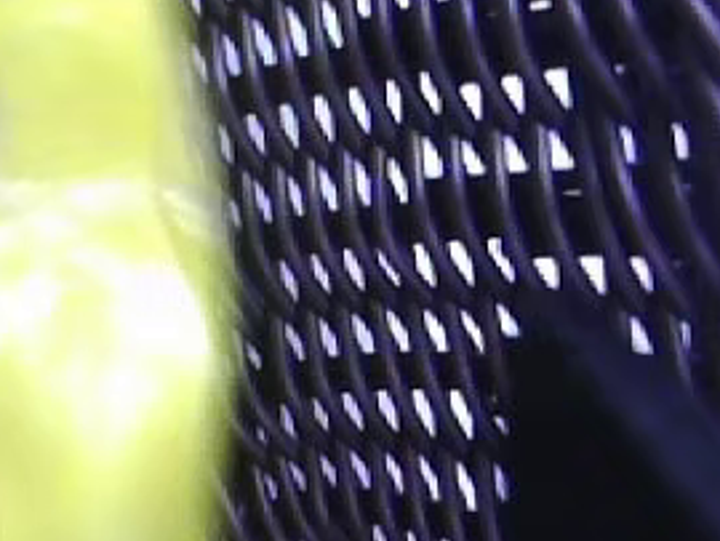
**Question:** Find the distance between point 265,238 and the camera. Answer in a sentence.
**Answer:** Point 265,238 lies at roughly 20.1 cm from the camera.

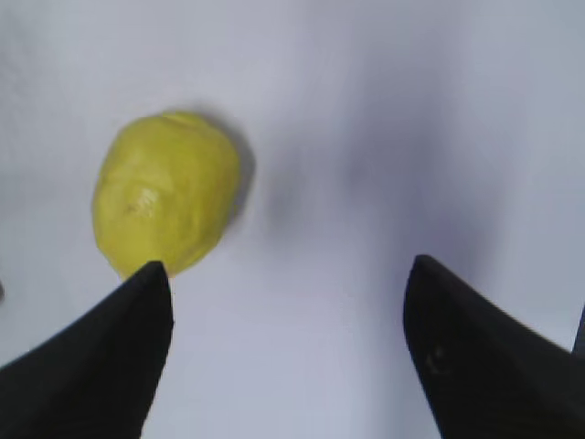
**Question:** Find the distance between point 241,323 and the camera. Answer in a sentence.
**Answer:** Point 241,323 lies at roughly 27.2 cm from the camera.

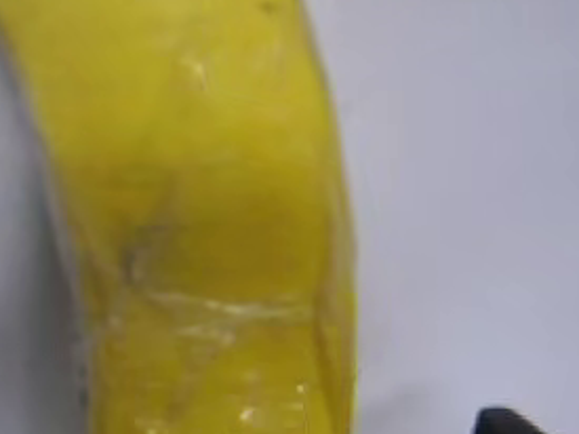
**Question:** Find the distance between the banana at 205,245 and the camera. Answer in a sentence.
**Answer:** The banana at 205,245 lies at roughly 10.8 cm from the camera.

